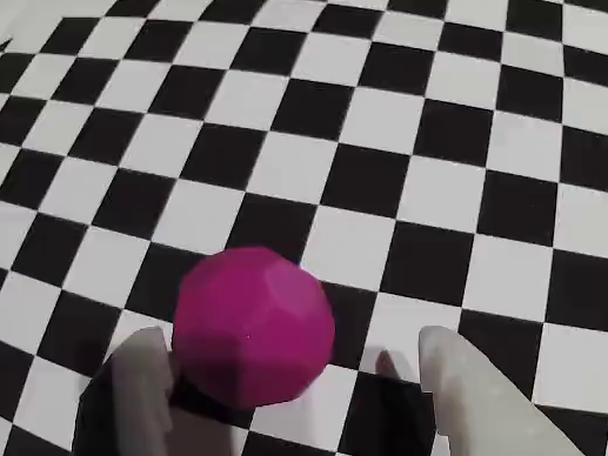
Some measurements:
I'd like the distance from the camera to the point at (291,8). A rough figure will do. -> 21 centimetres, roughly.
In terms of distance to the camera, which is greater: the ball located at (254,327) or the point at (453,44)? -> The point at (453,44) is more distant.
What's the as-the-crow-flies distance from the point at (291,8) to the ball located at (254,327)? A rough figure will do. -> About 13 centimetres, straight-line.
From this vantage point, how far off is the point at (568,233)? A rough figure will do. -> Looks like 15 centimetres.
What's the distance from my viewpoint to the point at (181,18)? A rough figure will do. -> Depth: 21 centimetres.
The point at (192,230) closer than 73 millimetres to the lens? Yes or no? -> No
